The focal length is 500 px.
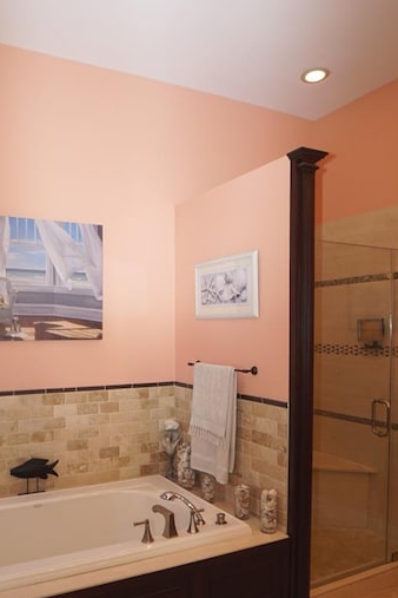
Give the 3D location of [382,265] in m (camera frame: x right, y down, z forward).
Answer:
(1.17, -0.20, 3.28)

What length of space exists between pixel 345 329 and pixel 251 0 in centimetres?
199

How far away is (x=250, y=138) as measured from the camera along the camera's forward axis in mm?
3672

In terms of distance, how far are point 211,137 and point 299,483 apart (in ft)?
7.64

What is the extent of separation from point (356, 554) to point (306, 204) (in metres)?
2.08

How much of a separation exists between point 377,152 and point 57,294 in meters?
2.31

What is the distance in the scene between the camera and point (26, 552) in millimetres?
2559

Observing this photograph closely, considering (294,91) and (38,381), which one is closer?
(38,381)

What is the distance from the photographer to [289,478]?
243 cm

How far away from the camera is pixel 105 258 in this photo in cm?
310

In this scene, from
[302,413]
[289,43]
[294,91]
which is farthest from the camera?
[294,91]

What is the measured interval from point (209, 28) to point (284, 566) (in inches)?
112

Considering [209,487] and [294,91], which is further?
[294,91]

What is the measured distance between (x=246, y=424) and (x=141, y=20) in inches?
87.5

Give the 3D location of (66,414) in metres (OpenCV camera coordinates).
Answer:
(-0.80, 0.70, 2.91)

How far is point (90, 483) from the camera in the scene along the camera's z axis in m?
2.96

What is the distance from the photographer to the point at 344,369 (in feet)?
10.9

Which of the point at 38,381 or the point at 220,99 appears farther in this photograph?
the point at 220,99

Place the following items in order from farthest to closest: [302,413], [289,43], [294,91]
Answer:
1. [294,91]
2. [289,43]
3. [302,413]

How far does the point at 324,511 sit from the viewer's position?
315cm

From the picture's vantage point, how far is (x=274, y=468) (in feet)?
8.25

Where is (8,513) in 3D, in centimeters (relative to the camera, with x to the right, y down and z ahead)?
(-103, 117, 257)

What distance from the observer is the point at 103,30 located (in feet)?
9.10
